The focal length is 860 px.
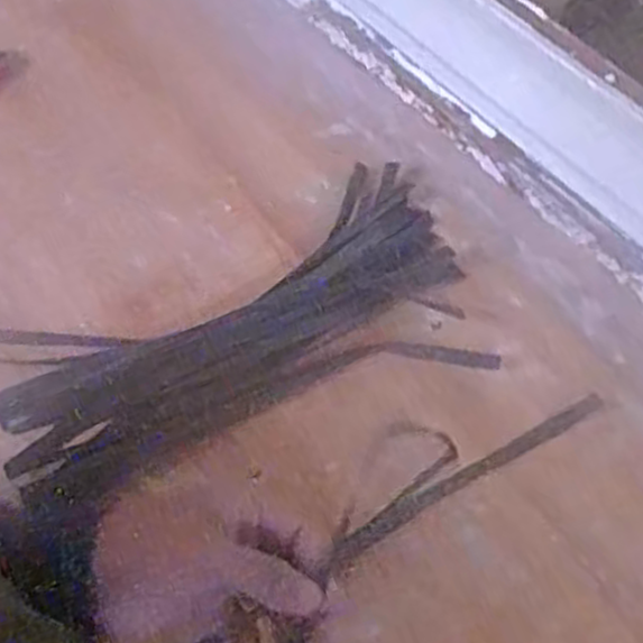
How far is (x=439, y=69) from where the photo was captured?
657mm

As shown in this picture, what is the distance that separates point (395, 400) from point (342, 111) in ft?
0.807

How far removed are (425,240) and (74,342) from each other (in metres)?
0.260

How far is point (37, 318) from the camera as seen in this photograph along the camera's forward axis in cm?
58.8

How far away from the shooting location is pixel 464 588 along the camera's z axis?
549 mm

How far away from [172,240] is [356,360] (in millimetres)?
162

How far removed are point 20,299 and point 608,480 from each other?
409mm

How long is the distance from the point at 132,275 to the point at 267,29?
0.875ft

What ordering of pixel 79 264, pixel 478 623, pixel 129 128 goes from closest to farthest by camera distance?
pixel 478 623
pixel 79 264
pixel 129 128

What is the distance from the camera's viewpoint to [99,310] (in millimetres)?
592

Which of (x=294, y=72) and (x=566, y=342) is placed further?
(x=294, y=72)

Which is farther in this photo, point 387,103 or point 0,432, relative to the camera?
point 387,103

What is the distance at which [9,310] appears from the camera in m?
0.591

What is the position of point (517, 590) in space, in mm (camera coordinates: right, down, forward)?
(113, 159, 554)

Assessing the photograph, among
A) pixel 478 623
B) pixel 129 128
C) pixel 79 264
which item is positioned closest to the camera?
pixel 478 623

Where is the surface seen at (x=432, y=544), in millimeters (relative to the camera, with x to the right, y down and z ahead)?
(64, 135, 555)

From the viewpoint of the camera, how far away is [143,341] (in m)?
0.581

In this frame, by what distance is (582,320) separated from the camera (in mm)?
626

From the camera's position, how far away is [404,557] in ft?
1.797

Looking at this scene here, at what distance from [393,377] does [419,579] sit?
12.7 centimetres

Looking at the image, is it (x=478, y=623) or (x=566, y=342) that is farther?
(x=566, y=342)

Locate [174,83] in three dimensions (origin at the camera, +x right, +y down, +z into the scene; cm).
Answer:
(-12.4, -20.1, 70.0)

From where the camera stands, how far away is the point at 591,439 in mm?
591
